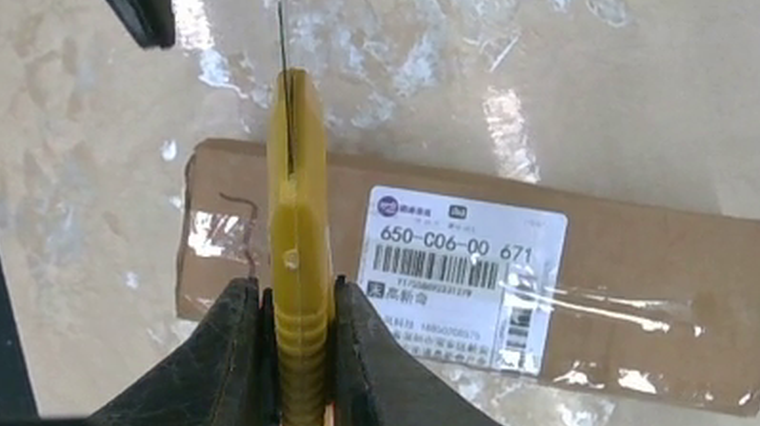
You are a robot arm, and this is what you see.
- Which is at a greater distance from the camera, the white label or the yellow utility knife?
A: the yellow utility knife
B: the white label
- B
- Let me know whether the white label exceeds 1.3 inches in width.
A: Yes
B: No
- A
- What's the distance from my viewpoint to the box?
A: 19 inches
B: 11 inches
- B
